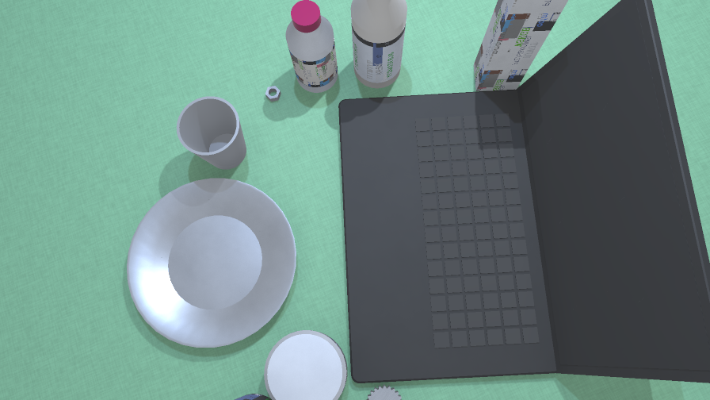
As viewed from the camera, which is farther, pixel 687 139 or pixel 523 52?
pixel 687 139

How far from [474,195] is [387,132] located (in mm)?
125

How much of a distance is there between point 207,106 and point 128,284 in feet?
0.701

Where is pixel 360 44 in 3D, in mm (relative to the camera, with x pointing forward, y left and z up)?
(581, -6, 168)

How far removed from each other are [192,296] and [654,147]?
48.1 cm

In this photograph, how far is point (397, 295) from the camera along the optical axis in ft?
1.929

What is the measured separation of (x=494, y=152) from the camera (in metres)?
0.626

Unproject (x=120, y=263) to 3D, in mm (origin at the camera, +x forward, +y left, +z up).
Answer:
(617, 269, -72)

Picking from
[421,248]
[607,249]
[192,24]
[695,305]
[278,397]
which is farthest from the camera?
[192,24]

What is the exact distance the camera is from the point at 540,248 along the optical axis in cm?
59.6

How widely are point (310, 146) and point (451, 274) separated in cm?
22.4

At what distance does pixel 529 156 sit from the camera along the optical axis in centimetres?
61.9

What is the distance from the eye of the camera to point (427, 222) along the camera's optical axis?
60.7cm

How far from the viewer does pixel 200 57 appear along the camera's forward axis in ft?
2.238

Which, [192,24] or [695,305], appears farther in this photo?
[192,24]

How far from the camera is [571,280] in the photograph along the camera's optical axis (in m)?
0.542

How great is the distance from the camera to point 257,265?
60.8 cm
